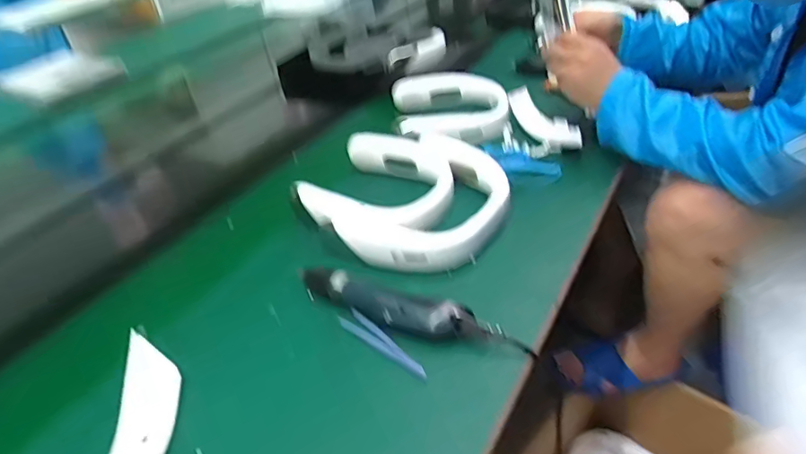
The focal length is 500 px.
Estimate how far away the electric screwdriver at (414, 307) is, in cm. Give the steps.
Edge pixels: (303, 280), (503, 336)
True size across the view ≈ 22.6 cm
Size in the image = √((503 − 303)² + (336 − 280)²) = 208 px
Distance from the camera = focal length × true size ÷ size in the image = 500 × 22.6 ÷ 208 = 54.3 cm
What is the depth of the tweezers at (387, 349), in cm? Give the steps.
Edge pixels: (337, 316), (427, 377)
True size across the view ≈ 11.2 cm
Size in the image = √((427 − 337)² + (377 − 316)²) = 109 px
Distance from the camera = focal length × true size ÷ size in the image = 500 × 11.2 ÷ 109 = 51.4 cm
